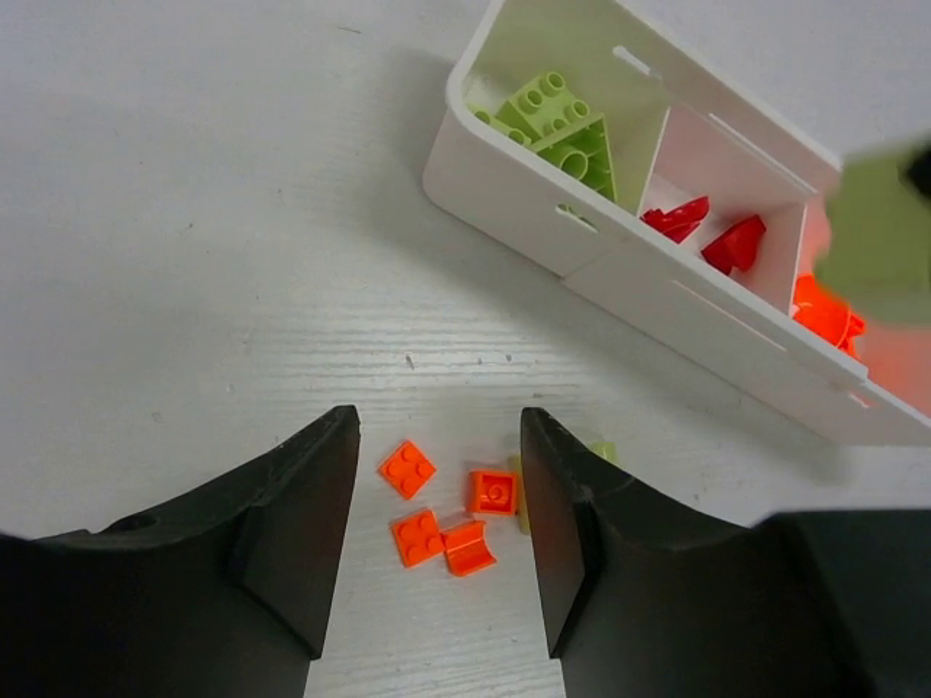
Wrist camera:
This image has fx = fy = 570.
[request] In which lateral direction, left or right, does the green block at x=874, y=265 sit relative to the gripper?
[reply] Right.
